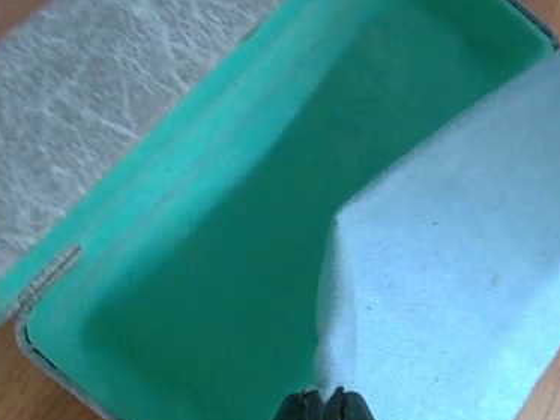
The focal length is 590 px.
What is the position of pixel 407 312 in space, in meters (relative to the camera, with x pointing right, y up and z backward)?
(0.026, -0.021, -0.116)

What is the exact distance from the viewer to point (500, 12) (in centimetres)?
17.8

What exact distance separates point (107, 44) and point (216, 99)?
0.081m

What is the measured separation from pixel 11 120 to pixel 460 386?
0.097m

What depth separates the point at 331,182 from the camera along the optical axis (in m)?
0.157

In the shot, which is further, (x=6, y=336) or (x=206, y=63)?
(x=6, y=336)

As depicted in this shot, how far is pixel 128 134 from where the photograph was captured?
6.5 centimetres

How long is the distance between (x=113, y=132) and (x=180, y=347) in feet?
0.263

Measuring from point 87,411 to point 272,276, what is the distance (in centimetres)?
5.1

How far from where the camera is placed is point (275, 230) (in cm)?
14.9

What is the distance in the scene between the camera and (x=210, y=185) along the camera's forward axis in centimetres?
14.7

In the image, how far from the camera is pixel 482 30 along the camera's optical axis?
0.597ft

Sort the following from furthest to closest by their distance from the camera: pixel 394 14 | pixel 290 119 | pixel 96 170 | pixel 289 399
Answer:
pixel 394 14 > pixel 290 119 > pixel 289 399 > pixel 96 170

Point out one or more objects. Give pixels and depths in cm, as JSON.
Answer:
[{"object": "case", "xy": [140, 51], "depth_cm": 6.7}, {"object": "cloth", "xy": [499, 245], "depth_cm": 12.7}]

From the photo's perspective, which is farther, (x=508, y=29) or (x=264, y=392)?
(x=508, y=29)

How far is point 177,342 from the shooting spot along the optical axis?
0.134m

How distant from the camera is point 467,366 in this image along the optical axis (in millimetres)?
119

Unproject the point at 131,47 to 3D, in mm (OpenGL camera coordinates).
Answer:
(-16, 18, -67)
